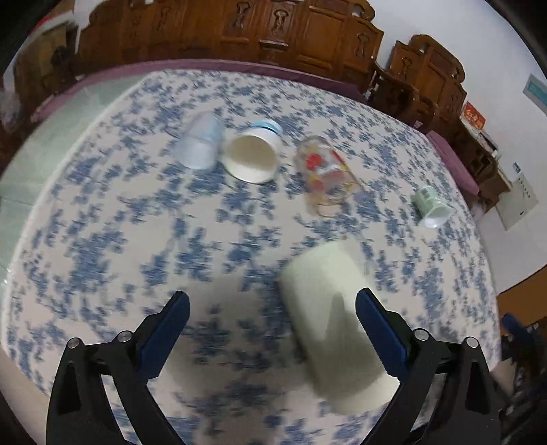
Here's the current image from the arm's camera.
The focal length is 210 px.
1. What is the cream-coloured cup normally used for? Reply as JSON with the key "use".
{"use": "holding drinks"}
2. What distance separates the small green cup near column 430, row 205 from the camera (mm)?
281 millimetres.
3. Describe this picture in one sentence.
Several cups and a large pale rounded cylinder lie on a flower-patterned tablecloth, with carved wooden furniture behind and dark gripper parts at the bottom edge.
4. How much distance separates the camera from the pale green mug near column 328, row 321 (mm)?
146 millimetres.
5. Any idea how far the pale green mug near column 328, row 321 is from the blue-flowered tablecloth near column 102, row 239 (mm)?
254 millimetres.
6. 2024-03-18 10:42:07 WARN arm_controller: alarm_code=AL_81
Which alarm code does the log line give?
The log line gives the alarm code AL_81.
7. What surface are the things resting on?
They are on a table covered with a white cloth that has a blue floral pattern.
